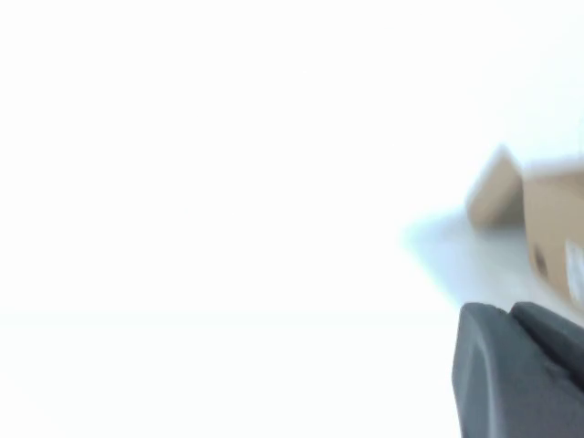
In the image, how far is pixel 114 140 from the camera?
626mm

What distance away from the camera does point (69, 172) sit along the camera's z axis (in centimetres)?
63.6

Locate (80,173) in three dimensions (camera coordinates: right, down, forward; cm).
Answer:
(-23.8, -6.6, 63.7)

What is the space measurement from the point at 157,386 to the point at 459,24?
1.572ft

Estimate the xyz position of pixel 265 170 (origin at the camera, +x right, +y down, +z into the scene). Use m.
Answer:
(-0.028, -0.072, 0.649)

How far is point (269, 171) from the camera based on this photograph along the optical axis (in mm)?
650

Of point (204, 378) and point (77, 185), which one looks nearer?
point (204, 378)

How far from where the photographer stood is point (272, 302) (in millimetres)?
600

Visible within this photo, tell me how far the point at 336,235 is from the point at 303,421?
12.18 inches

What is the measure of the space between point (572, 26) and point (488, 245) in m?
0.256

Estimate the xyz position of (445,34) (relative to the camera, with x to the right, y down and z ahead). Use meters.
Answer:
(0.169, -0.213, 0.602)

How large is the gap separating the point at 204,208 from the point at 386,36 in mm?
281

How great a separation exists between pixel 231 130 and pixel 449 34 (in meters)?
0.260

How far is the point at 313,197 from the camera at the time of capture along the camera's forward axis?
665mm

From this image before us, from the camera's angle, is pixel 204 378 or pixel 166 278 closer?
pixel 204 378

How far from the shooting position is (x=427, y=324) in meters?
0.509

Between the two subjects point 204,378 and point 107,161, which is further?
point 107,161

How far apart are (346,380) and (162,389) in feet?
0.517

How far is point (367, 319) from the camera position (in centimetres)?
53.3

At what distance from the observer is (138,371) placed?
0.509m

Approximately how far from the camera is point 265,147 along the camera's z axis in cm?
63.9
